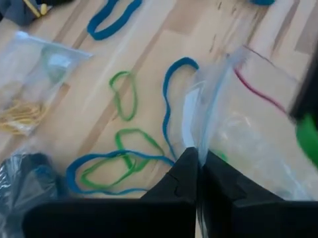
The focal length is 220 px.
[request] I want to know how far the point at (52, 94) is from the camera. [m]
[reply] The point at (52, 94) sits about 0.333 m away.
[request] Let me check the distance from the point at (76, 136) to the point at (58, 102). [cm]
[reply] Around 6.5 cm, point to point.
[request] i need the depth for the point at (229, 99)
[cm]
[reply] It's roughly 25.7 cm from the lens.
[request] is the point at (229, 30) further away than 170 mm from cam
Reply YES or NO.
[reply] YES
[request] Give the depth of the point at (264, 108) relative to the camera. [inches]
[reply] The point at (264, 108) sits about 9.6 in away.
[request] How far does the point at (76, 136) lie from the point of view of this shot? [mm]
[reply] It's 300 mm away.
